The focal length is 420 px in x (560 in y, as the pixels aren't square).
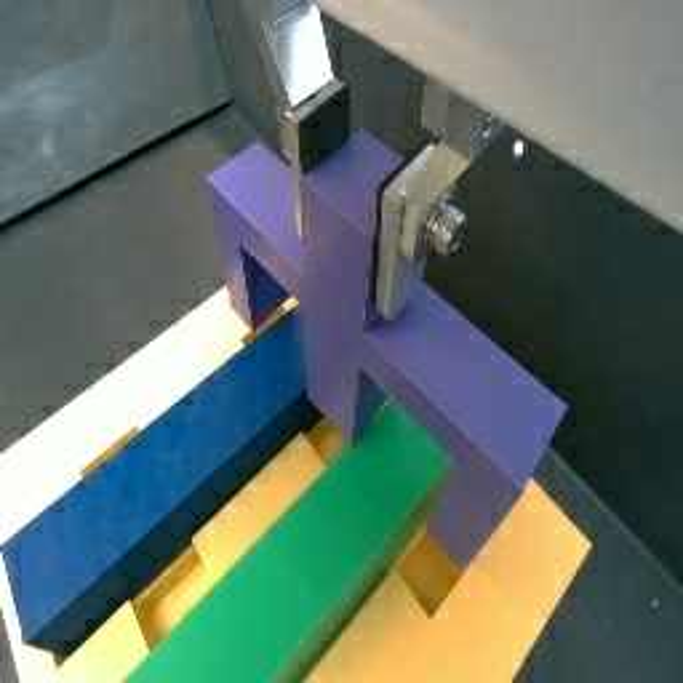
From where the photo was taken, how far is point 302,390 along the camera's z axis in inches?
8.42

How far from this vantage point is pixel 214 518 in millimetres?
209

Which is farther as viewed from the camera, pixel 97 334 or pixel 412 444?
pixel 97 334

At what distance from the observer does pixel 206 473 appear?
19.3 centimetres

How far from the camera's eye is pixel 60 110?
15.79 inches

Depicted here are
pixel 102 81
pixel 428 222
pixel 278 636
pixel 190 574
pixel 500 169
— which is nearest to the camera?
pixel 428 222

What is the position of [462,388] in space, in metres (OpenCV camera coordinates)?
(0.043, 0.012, 0.138)

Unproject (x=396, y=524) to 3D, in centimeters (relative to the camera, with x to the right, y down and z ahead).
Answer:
(2.6, 5.8, 17.5)

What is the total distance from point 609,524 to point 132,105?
500mm

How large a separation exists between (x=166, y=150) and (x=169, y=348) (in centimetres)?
25.2

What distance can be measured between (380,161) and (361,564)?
115 millimetres

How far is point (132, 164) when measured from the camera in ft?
1.411

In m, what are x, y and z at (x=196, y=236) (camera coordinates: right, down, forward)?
(-0.126, -0.072, 0.381)

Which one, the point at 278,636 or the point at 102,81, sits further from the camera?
the point at 102,81

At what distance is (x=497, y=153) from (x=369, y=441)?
16.6 centimetres

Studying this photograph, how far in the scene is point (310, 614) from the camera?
157mm

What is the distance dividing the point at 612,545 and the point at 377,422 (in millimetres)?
174

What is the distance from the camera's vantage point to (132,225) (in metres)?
0.388

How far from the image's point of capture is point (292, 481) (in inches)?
8.56

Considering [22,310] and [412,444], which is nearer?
[412,444]

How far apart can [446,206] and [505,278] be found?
0.621 ft

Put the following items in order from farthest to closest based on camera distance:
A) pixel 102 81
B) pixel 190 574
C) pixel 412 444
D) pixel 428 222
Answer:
pixel 102 81
pixel 190 574
pixel 412 444
pixel 428 222

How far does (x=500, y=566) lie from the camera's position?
0.200 meters
